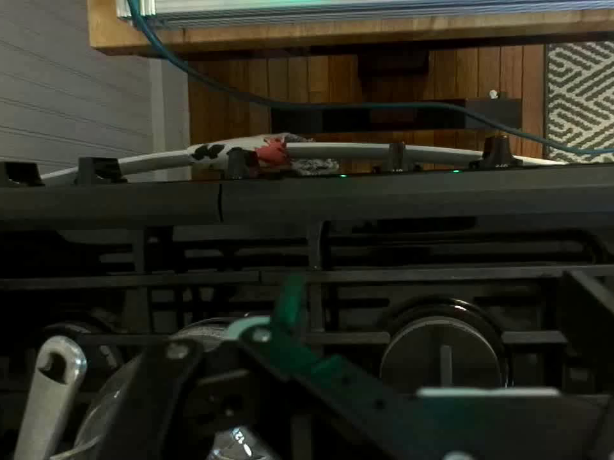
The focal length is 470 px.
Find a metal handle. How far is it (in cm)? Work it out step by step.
Pixel: (50, 397)
Edges: (28, 395), (73, 406)
Span in pixels = √((73 - 28)² + (406 - 395)²) = 46 px
True span ≈ 2.6 cm
Depth = focal length · true span / span in pixels = 470 · 2.6 / 46 = 26.6 cm
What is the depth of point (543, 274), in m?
0.362
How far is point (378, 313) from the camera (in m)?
0.410
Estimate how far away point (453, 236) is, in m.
0.396
